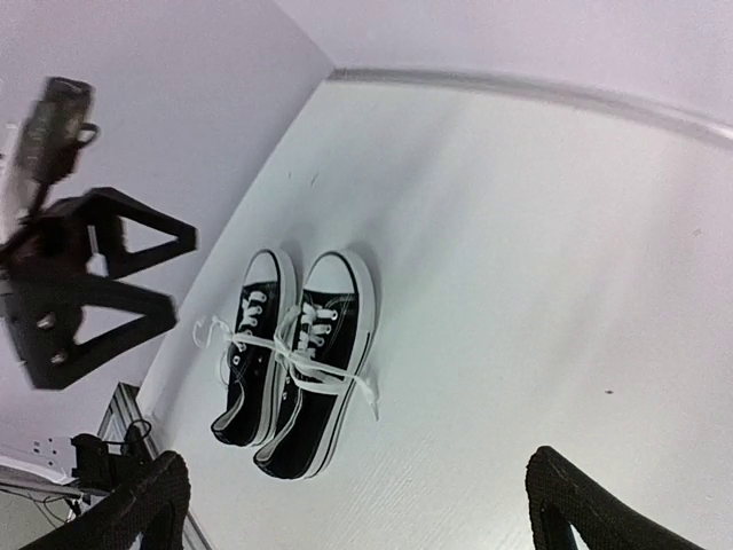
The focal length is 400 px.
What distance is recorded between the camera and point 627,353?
0.265 meters

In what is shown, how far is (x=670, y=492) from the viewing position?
202 mm

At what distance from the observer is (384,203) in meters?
0.476

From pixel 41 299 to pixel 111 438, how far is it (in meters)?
0.676

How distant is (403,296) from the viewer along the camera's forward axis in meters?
0.410

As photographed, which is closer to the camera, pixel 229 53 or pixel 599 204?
pixel 599 204

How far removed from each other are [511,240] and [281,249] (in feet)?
1.054

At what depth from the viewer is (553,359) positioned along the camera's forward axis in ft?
0.985

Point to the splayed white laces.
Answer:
(300, 358)

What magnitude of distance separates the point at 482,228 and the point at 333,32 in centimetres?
45.0

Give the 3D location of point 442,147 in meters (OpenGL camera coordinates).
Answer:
(0.103, 0.156, -0.457)

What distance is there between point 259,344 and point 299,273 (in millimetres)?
119

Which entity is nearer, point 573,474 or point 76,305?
point 573,474

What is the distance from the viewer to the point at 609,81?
1.131 feet

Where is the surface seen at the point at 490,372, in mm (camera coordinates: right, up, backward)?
(117, -86, -328)

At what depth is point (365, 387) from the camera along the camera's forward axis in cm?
39.1

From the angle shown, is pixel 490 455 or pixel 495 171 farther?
pixel 495 171

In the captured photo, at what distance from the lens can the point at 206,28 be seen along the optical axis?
525 mm
